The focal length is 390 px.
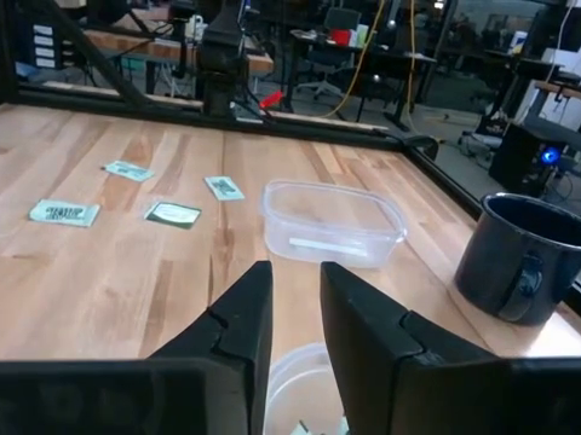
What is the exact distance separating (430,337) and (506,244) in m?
0.320

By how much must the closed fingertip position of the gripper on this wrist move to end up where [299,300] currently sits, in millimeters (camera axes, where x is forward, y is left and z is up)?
(228, -4, -52)

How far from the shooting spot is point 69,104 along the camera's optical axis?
2.171 ft

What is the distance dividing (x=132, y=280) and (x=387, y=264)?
0.251 metres

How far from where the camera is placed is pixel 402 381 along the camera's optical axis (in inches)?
2.45

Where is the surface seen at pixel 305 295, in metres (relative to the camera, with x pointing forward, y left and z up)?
(0.346, -0.013, -0.068)

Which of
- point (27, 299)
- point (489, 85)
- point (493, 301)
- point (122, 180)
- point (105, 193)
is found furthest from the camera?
point (489, 85)

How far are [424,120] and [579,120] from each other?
59.68 inches

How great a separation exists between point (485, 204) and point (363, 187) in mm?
232

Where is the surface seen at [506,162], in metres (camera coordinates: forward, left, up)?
(3.425, -1.815, 0.464)

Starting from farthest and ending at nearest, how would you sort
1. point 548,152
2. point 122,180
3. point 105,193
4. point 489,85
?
point 489,85 → point 548,152 → point 122,180 → point 105,193

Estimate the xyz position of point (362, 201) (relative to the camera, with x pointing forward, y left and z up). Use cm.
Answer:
(54.8, -9.7, 2.2)

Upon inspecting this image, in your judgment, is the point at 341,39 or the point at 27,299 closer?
the point at 27,299

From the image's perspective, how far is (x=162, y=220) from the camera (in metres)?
0.407

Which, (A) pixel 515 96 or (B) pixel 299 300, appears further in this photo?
(A) pixel 515 96

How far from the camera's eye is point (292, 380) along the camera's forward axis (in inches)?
8.35

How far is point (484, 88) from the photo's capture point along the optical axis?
4.386m

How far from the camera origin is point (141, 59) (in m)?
1.579

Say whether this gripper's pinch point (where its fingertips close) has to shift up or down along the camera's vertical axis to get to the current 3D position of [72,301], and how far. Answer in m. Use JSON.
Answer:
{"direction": "down", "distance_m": 0.044}

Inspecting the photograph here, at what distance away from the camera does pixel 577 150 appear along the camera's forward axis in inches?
119.99

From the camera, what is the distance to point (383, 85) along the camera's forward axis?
4.155m

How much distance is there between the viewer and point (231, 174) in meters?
0.544

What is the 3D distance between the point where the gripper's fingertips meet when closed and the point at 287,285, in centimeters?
24.5

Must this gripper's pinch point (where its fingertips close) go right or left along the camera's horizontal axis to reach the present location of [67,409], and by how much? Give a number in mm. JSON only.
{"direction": "left", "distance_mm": 23}

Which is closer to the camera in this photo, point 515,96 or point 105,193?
point 105,193

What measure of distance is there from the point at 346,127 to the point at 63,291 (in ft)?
2.116

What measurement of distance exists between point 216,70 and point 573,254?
56.8 centimetres
